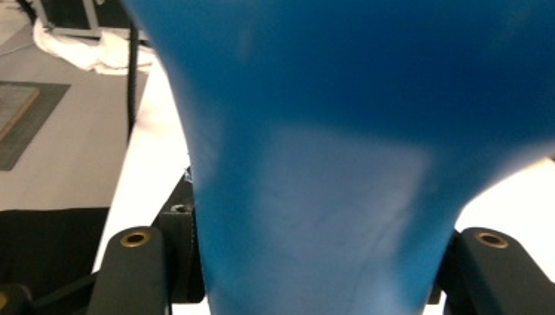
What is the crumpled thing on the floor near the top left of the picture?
It looks like a piece of white cloth.

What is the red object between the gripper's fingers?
It's blue, not red.

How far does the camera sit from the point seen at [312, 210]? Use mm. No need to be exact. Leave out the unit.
54

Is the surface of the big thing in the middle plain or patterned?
plain and smooth

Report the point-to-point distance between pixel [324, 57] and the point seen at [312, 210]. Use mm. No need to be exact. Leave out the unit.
26

